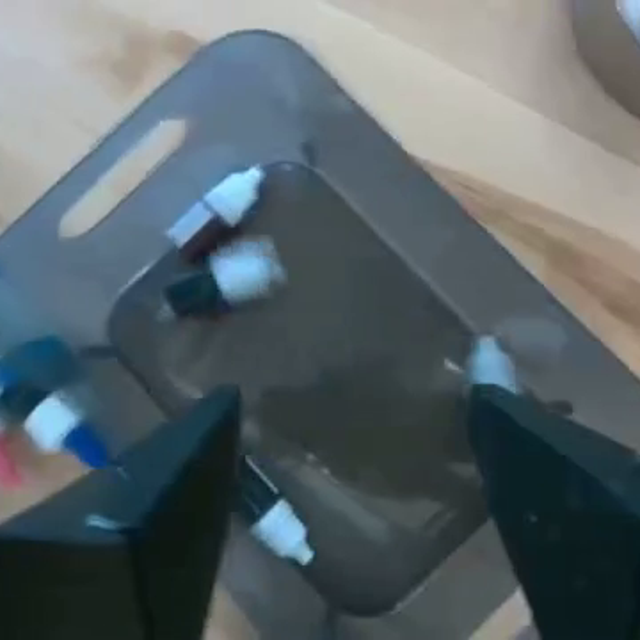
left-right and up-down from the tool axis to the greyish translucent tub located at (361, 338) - 1 cm to the right; 4 cm down
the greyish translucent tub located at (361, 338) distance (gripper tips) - 14 cm
